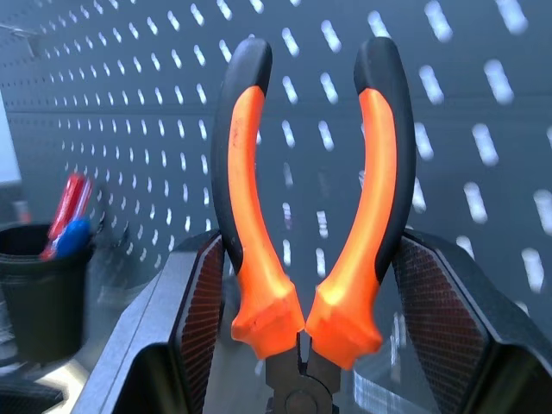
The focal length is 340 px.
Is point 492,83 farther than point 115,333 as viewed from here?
Yes

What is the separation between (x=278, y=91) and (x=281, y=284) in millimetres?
113

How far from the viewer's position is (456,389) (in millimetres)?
66

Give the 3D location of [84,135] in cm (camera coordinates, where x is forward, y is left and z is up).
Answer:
(29.6, 16.4, 6.2)

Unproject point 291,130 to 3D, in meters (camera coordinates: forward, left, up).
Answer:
(0.166, -0.010, 0.037)

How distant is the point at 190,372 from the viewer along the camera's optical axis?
0.212 ft

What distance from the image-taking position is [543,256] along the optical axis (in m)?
0.117

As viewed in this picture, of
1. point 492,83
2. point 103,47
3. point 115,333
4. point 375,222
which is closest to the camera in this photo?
point 115,333

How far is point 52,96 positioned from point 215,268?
13.07 inches

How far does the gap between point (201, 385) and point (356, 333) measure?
0.037 metres

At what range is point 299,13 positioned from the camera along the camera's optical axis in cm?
15.5

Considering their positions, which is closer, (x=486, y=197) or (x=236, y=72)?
(x=236, y=72)

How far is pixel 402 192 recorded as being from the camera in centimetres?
8.2

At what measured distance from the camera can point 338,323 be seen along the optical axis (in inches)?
3.12

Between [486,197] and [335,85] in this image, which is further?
[335,85]

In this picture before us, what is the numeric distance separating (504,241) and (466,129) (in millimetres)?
43

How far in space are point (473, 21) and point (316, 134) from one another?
71 millimetres

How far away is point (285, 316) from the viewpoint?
0.269ft

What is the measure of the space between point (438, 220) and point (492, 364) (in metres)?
0.082

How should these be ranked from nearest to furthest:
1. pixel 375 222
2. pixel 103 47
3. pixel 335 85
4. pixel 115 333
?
pixel 115 333, pixel 375 222, pixel 335 85, pixel 103 47

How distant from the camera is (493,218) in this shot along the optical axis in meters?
0.123

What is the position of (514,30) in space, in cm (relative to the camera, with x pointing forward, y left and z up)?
(11.0, -8.0, 5.8)

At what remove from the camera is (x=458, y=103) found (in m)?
0.123
